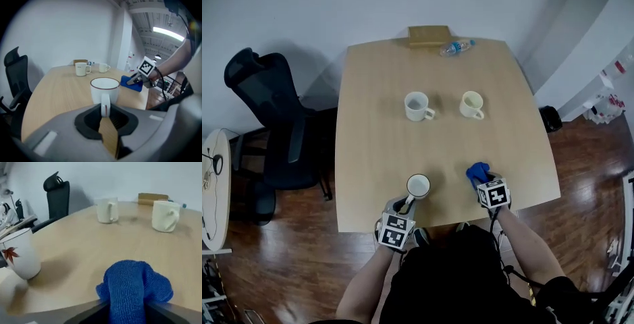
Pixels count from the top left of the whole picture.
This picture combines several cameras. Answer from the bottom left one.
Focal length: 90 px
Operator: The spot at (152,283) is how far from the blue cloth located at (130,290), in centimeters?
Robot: 3.0
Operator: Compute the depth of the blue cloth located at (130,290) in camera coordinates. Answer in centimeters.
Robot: 7.6
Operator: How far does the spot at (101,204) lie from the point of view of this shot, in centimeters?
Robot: 33.6
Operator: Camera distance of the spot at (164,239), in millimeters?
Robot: 209
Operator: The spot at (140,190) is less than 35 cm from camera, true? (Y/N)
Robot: N
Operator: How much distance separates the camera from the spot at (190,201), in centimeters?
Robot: 46.7
